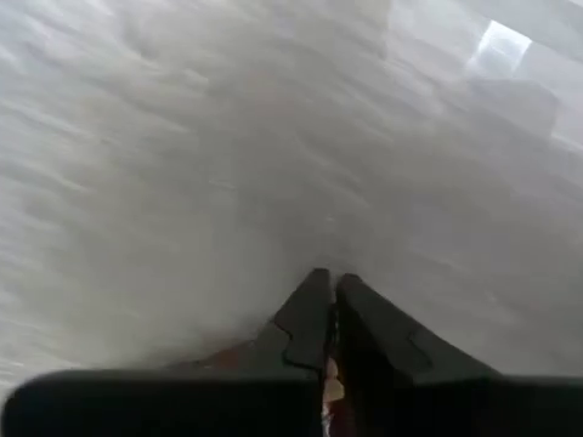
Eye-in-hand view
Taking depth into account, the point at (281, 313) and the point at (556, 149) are seven centimetres apart.
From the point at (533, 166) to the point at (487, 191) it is one centimetre.
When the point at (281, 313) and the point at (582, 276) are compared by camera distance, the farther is the point at (582, 276).
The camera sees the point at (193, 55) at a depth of eight centimetres.
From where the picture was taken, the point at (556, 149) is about nine centimetres away.
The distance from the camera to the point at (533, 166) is nine centimetres.
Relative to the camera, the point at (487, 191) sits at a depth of nine centimetres.
